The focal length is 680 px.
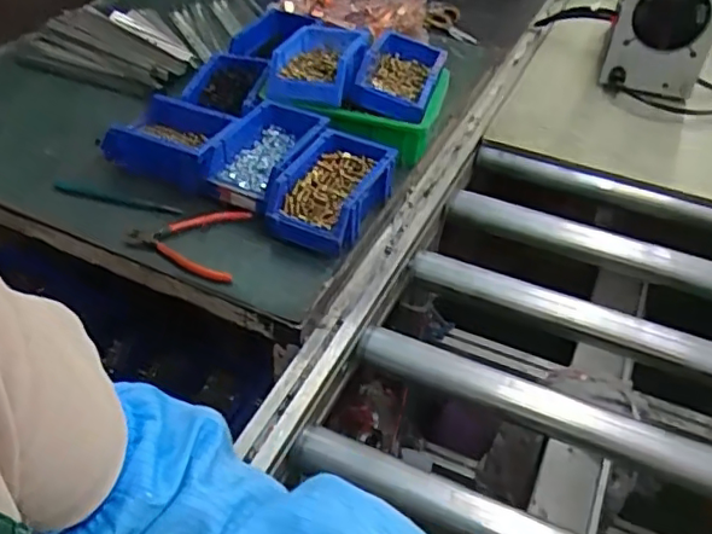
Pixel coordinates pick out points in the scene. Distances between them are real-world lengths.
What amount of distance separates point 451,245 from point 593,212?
0.27 meters

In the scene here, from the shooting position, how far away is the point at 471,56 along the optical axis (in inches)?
50.20

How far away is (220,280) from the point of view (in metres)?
0.77

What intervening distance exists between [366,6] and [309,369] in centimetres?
77.0

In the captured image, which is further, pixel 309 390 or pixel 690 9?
pixel 690 9

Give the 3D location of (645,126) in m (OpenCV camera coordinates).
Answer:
(0.488, -0.237, 1.142)

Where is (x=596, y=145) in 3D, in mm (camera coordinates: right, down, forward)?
(372, -188, 1046)

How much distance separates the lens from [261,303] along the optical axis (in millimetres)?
738

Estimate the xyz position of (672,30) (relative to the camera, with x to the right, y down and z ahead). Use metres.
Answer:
(0.516, -0.384, 1.101)

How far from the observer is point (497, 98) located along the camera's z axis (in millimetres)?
1167

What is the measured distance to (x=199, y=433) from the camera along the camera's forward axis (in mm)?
350

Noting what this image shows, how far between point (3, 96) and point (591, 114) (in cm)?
94.1

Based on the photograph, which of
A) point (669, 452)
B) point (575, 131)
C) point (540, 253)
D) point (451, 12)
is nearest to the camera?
point (669, 452)

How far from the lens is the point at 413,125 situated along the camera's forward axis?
908mm

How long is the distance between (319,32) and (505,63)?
1.429ft

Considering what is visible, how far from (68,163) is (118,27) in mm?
373

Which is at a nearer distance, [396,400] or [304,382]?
[304,382]

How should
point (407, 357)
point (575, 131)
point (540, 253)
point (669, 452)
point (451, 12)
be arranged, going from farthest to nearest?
point (451, 12) → point (575, 131) → point (540, 253) → point (407, 357) → point (669, 452)

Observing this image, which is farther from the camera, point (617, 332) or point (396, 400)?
point (396, 400)

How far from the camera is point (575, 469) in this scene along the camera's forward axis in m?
0.94

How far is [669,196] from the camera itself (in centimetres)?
99.5

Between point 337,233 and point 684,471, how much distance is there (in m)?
0.44

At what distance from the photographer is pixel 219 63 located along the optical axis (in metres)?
1.04
